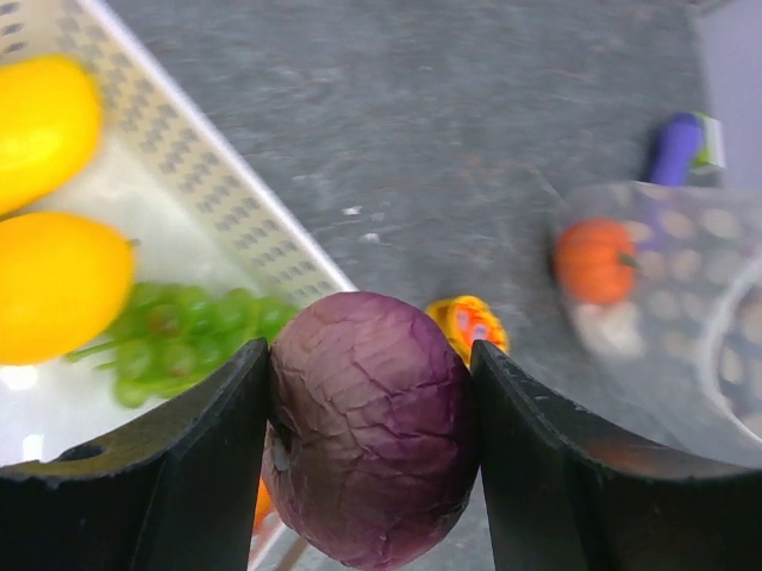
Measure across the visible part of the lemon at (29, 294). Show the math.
Actual size ≈ 6.7 cm
Edges: (29, 214), (29, 363)
Size in pixels = 363 - 214 = 149 px
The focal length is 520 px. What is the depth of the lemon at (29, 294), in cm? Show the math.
Distance = focal length * actual size / size in pixels = 520 * 6.7 / 149 = 23.4 cm
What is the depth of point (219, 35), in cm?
34.5
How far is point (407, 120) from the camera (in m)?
0.42
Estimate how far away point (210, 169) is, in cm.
26.8
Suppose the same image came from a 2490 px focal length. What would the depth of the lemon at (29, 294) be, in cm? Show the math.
Distance = focal length * actual size / size in pixels = 2490 * 6.7 / 149 = 112.0 cm
